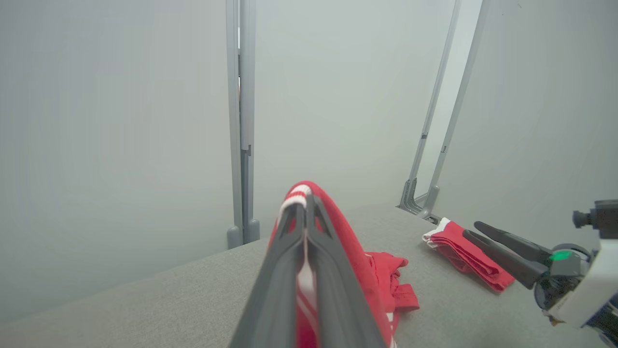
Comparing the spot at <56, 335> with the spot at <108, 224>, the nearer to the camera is the spot at <56, 335>.
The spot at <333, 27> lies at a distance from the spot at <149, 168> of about 67 centimeters.
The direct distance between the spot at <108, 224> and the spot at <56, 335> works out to 32 centimeters.
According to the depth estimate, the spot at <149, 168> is 57 centimeters from the camera.
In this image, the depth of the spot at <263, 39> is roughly 63 centimeters.
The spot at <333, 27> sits 73 centimeters from the camera.
